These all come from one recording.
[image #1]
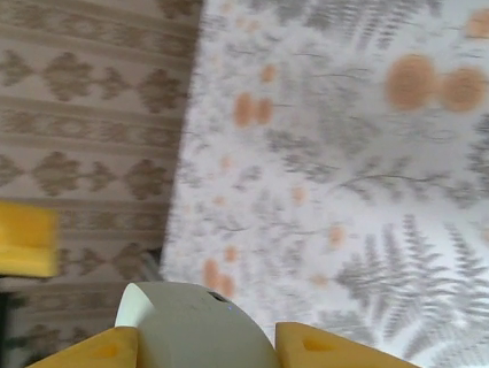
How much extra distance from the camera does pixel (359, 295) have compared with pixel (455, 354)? roughly 6.6cm
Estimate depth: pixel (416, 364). roughly 31.0cm
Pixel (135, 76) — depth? roughly 65.3cm
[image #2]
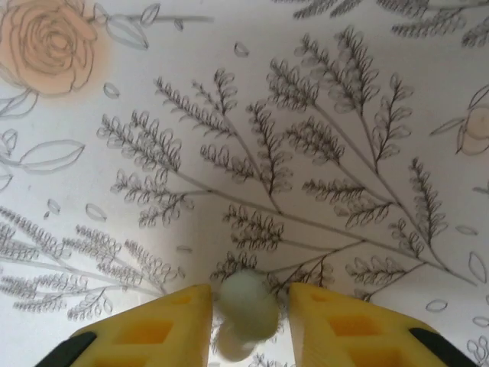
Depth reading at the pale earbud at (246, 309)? roughly 8.8cm
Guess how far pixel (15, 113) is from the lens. roughly 8.5cm
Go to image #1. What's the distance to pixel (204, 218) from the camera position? roughly 57.1cm
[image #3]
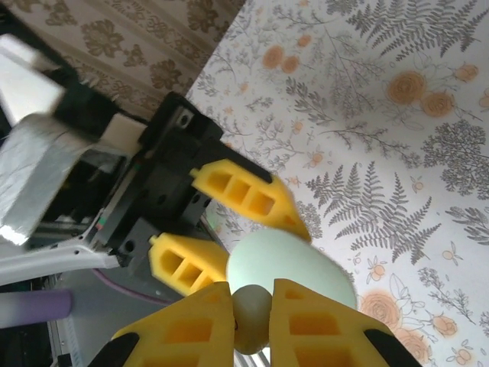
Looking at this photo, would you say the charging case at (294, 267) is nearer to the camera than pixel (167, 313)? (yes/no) no
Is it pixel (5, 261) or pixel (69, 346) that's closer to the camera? pixel (5, 261)
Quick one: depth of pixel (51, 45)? roughly 49.3cm
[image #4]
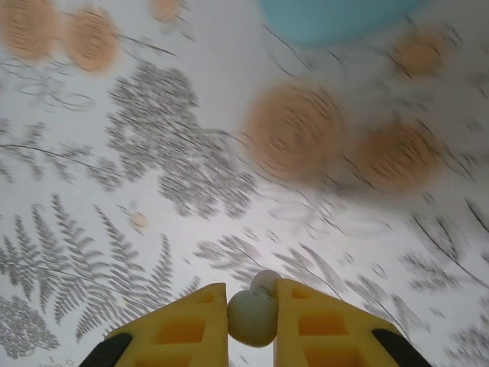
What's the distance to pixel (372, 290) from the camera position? roughly 13.1cm
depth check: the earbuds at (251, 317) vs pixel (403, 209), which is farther pixel (403, 209)
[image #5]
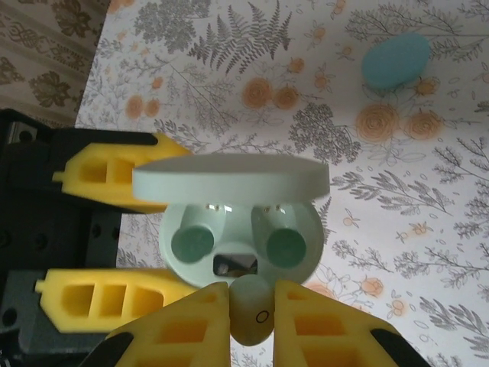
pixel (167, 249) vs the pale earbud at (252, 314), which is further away pixel (167, 249)
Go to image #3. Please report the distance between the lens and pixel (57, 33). roughly 48.9cm
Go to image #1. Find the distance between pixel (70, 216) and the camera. roughly 66.3cm
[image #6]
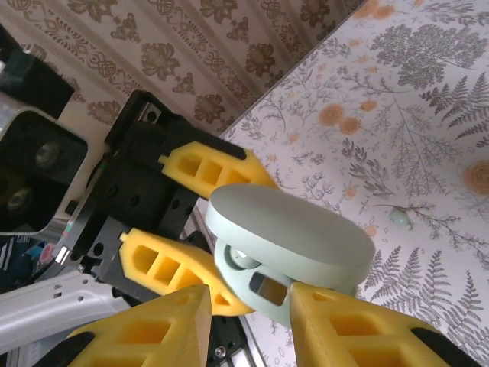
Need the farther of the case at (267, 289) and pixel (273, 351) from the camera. pixel (273, 351)
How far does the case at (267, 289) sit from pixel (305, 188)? roughly 32.6cm
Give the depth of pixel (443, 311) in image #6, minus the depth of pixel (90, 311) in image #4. 9.6cm
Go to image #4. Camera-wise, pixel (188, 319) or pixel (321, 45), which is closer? pixel (188, 319)
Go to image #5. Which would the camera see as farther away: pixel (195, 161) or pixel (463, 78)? pixel (463, 78)
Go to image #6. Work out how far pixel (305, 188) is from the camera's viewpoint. roughly 42.8cm
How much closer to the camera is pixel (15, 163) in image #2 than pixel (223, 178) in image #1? 44.7cm
